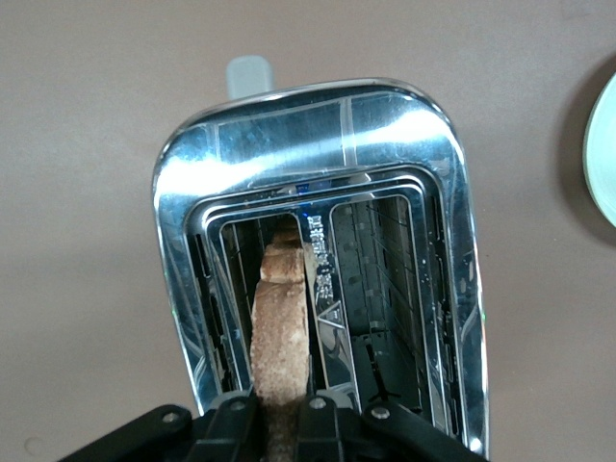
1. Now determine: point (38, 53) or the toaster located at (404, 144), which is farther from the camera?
point (38, 53)
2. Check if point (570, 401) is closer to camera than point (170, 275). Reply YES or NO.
NO
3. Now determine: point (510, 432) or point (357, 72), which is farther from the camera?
point (510, 432)
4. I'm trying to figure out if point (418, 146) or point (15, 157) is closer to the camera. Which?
point (418, 146)
